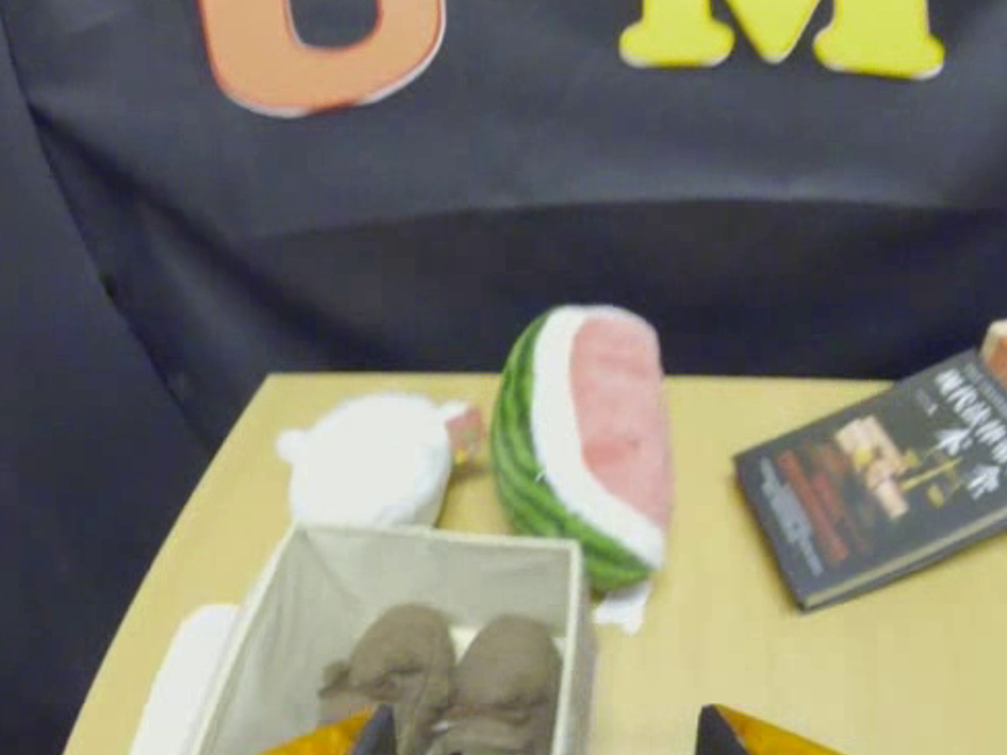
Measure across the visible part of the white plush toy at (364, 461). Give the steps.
Physical size ≈ 15.3 cm
Endpoints: (285, 461), (455, 461)
Size in the image = 455 - 285 = 170 px
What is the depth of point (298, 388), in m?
0.844
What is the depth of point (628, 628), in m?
0.515
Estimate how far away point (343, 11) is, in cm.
54.9
